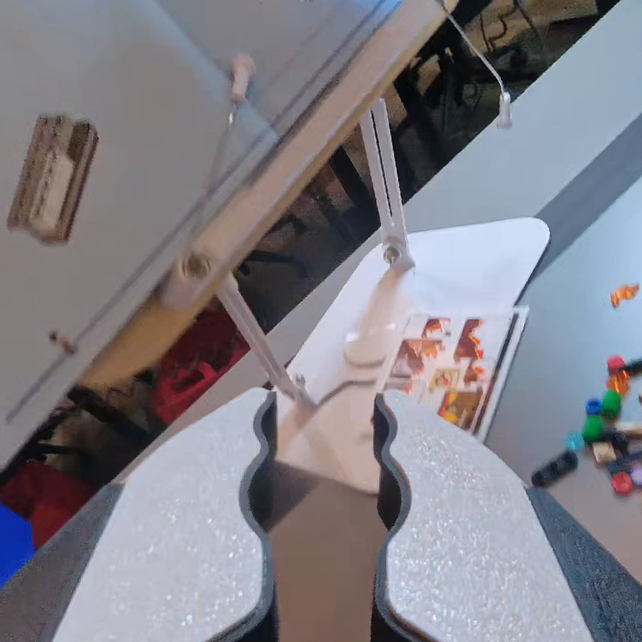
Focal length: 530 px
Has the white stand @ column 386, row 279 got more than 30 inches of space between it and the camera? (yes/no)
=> no
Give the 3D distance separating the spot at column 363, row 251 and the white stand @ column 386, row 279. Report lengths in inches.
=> 3.2 inches
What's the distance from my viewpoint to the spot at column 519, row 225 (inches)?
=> 15.4 inches
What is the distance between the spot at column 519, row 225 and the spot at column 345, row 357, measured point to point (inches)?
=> 6.0 inches
